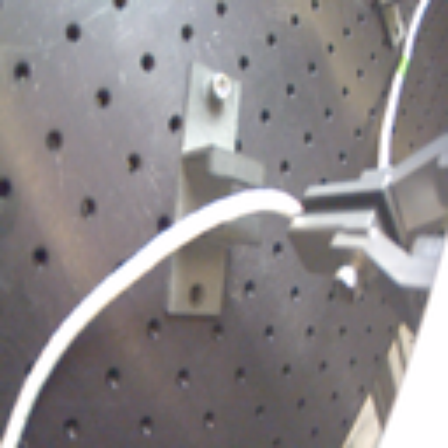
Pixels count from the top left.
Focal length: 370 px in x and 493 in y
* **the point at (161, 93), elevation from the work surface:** 0mm
